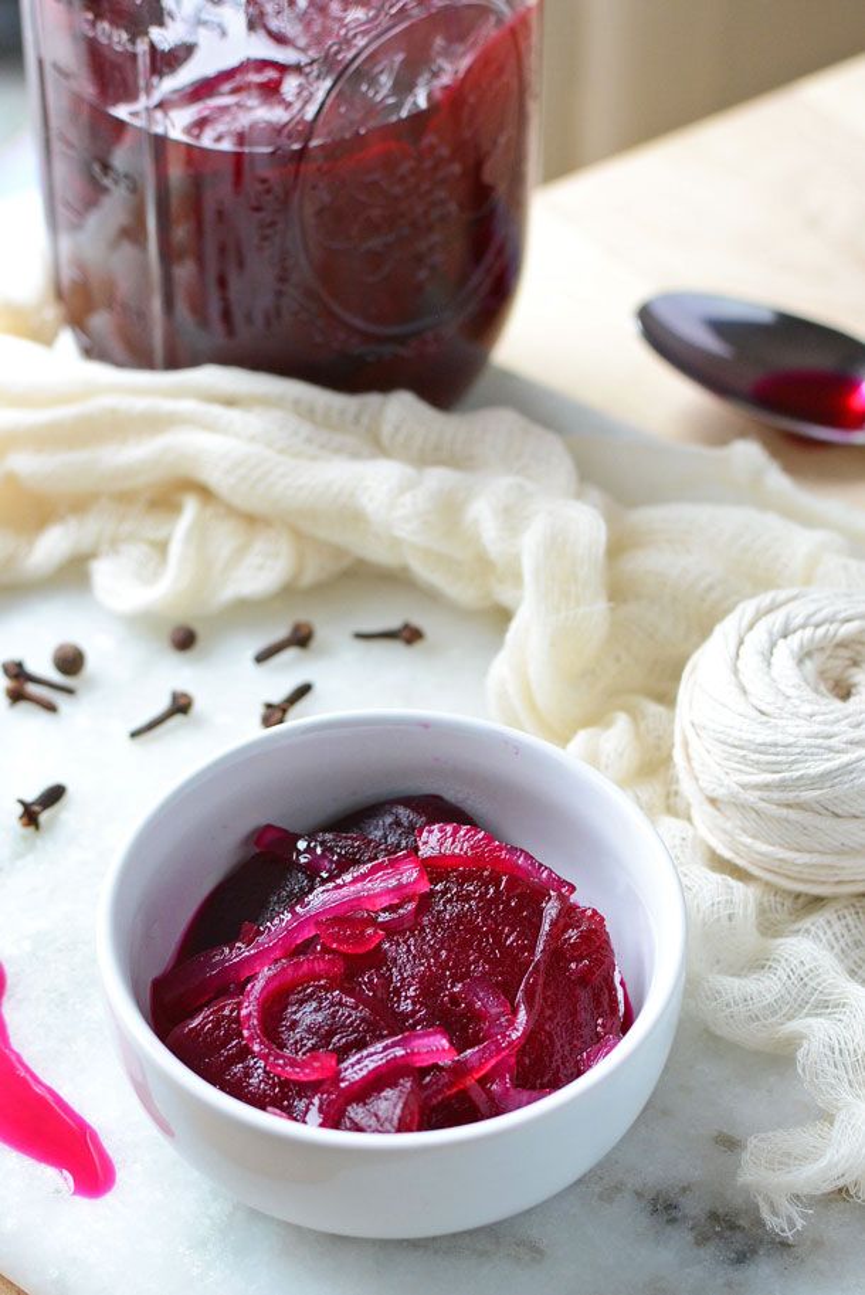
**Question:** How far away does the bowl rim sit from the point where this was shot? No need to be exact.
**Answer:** 392 millimeters

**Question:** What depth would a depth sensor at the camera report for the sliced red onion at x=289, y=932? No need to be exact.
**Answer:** 438 millimeters

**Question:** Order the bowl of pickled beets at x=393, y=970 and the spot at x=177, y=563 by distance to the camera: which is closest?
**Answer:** the bowl of pickled beets at x=393, y=970

